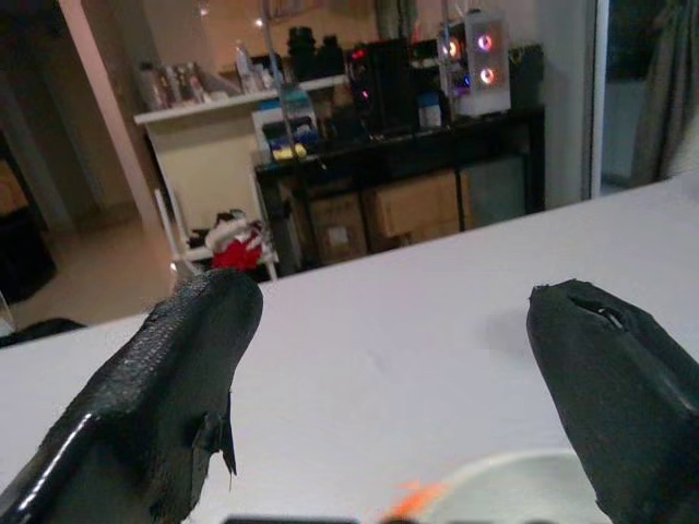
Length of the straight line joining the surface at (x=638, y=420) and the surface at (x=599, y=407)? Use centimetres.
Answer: Around 0.9 cm, point to point.
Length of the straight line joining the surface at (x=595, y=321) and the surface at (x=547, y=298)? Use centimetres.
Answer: Around 1.6 cm, point to point.
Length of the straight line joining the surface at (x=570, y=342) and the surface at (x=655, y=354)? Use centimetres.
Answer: Around 1.6 cm, point to point.
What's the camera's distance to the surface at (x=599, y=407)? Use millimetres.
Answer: Maybe 76 mm.
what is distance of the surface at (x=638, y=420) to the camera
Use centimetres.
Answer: It's roughly 6.7 cm from the lens.
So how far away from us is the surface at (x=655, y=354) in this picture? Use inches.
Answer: Its depth is about 2.7 in.
